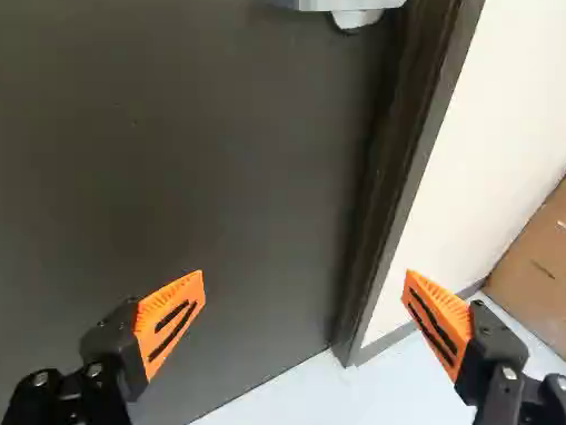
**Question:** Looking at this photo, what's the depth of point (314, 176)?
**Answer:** ~44.2 cm

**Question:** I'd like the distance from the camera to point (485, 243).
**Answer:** ~77.6 cm

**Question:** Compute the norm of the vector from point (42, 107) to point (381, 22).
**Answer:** ~39.5 cm

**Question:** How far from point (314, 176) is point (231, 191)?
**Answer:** ~14.0 cm

